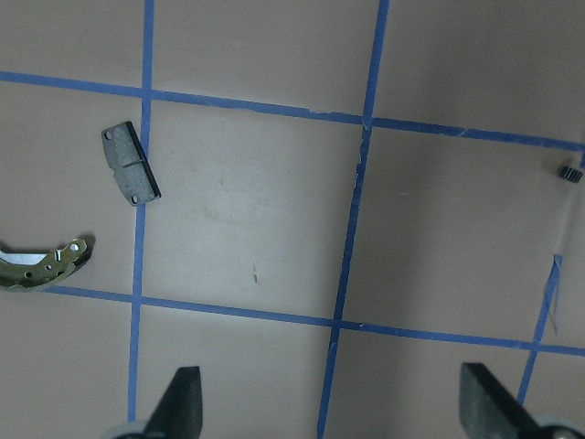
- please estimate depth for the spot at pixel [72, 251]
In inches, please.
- 18.7 in.
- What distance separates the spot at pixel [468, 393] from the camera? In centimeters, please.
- 13.8 cm.
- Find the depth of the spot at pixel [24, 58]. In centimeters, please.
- 44.9 cm.
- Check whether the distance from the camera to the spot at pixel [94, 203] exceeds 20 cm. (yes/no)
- Yes.
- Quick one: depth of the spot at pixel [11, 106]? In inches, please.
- 18.1 in.
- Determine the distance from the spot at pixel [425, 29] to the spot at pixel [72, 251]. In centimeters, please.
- 44.9 cm.
